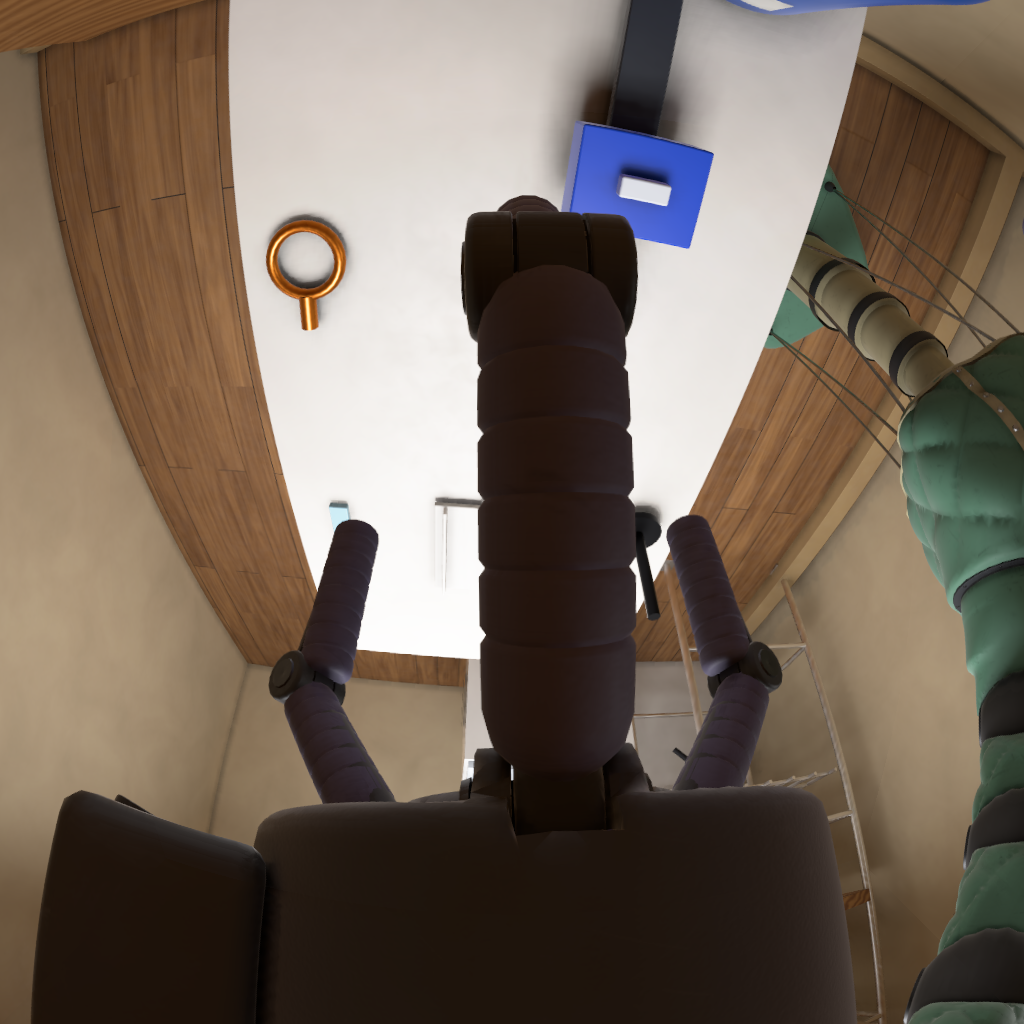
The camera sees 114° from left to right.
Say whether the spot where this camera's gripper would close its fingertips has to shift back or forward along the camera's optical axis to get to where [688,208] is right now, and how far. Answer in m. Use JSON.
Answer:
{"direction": "forward", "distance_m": 0.184}

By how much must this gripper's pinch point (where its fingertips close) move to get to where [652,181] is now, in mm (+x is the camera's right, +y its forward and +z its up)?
(93, 163, 212)

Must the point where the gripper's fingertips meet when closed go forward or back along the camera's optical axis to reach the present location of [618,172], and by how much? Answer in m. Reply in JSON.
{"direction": "forward", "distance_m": 0.168}

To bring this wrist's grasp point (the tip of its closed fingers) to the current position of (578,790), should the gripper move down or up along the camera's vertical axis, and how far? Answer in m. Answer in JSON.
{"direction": "down", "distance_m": 0.039}

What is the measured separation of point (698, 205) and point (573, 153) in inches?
3.93

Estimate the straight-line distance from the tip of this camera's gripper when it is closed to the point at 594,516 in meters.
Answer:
0.093

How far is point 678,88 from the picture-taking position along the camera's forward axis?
30.6 cm

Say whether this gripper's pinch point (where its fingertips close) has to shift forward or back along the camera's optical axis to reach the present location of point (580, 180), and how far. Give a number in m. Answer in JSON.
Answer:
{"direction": "forward", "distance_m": 0.174}

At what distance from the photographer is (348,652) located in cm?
12.0

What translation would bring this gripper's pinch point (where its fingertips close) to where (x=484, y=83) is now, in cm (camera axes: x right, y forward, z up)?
(-2.5, 18.1, 32.9)

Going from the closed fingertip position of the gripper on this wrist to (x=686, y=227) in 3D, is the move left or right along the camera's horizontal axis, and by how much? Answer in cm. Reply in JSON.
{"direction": "right", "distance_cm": 12.6}

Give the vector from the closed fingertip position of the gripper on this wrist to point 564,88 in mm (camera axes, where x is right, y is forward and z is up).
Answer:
(39, 183, 327)

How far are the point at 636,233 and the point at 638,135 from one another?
0.249 ft

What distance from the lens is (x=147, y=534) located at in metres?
1.913

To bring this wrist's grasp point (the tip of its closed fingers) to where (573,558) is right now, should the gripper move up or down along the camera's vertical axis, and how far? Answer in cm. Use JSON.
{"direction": "down", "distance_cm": 1.9}

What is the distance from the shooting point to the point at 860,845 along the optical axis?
134.9 cm

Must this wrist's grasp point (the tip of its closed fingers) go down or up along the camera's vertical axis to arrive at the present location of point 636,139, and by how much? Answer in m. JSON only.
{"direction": "up", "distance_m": 0.240}

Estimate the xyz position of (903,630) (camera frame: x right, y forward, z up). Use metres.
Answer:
(1.568, 1.598, -0.475)

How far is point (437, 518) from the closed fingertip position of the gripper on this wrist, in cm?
54.0

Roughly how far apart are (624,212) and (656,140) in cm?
6.0
